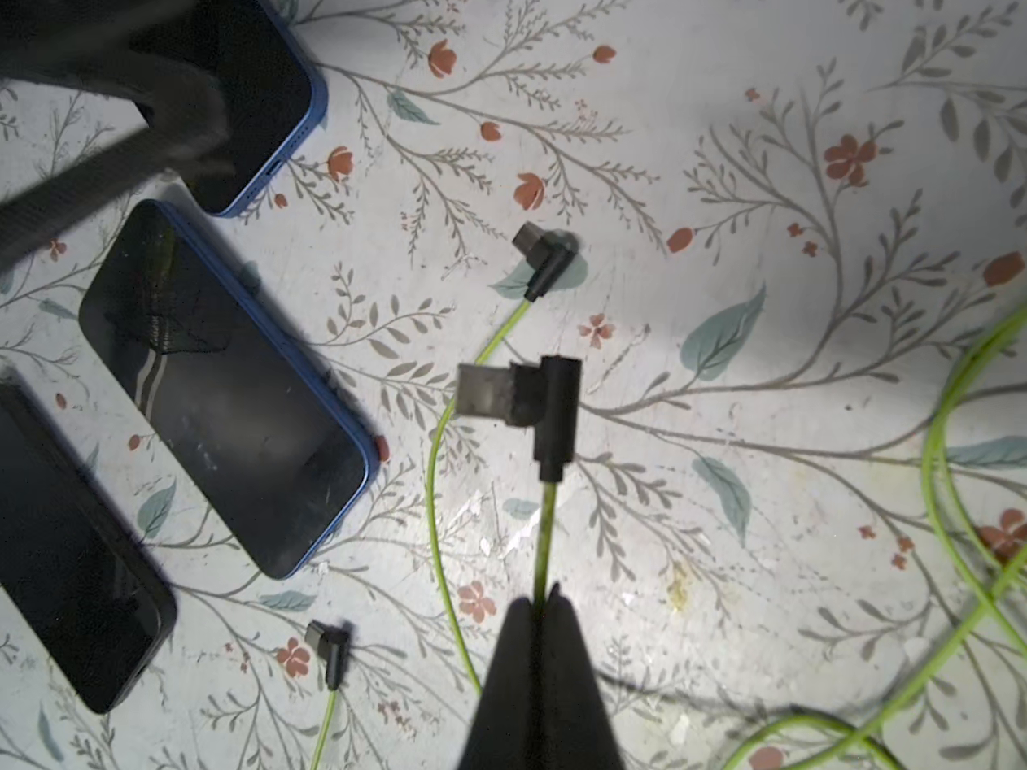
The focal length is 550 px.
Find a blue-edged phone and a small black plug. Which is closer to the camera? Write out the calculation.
Blue-edged phone: at (232, 395), depth ≈ 21.5 cm
Small black plug: at (547, 250), depth ≈ 18.1 cm
Depths: 18.1 < 21.5
Answer: small black plug
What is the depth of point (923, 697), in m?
0.154
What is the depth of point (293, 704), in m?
0.220
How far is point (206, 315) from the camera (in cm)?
21.7
